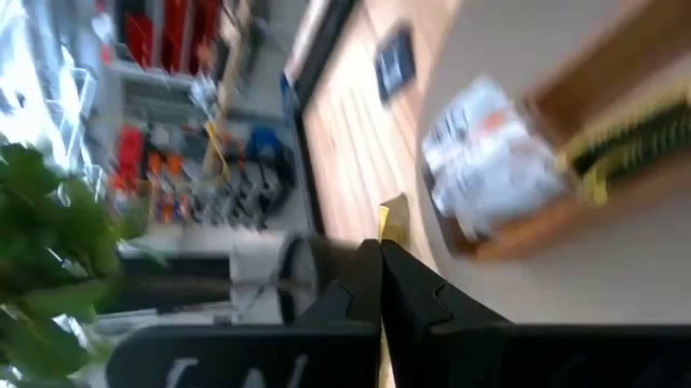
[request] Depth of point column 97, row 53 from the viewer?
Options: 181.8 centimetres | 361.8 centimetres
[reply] 361.8 centimetres
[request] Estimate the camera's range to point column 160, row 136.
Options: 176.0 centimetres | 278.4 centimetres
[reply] 278.4 centimetres
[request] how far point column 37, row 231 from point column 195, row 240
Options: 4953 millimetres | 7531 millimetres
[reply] 4953 millimetres
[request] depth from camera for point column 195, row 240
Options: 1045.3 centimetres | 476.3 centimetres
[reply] 476.3 centimetres
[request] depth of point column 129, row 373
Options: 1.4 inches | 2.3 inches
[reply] 1.4 inches
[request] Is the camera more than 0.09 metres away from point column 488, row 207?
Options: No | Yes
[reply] Yes
